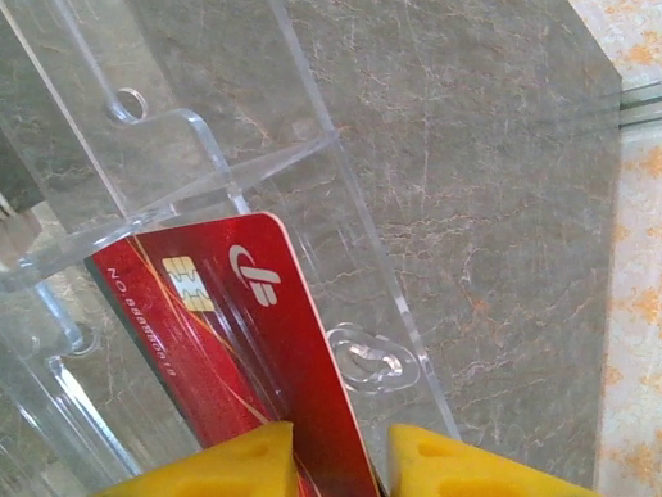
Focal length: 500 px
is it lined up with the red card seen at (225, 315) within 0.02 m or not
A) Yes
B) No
B)

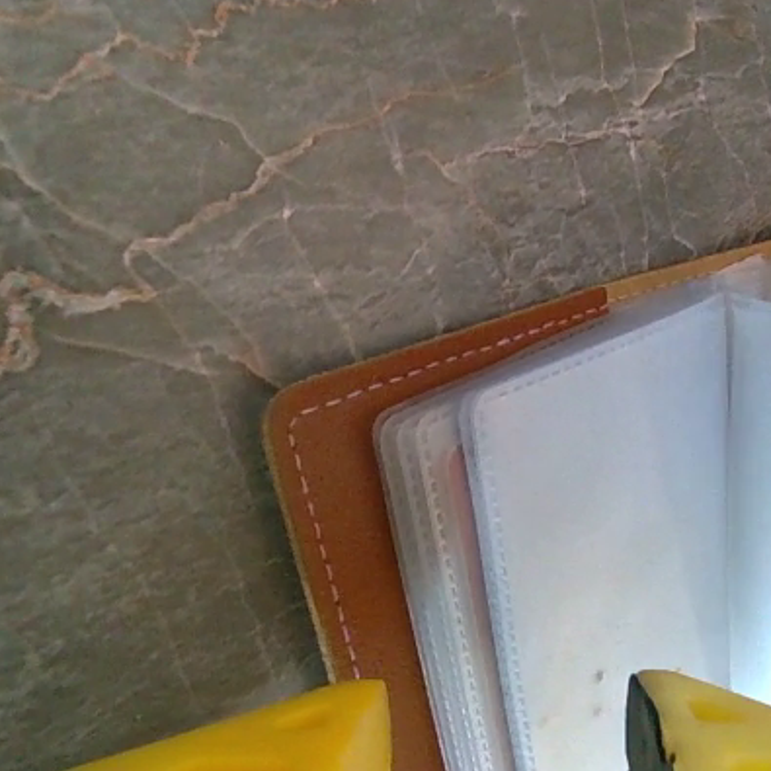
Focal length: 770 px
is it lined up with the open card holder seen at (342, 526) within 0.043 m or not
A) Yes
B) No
A)

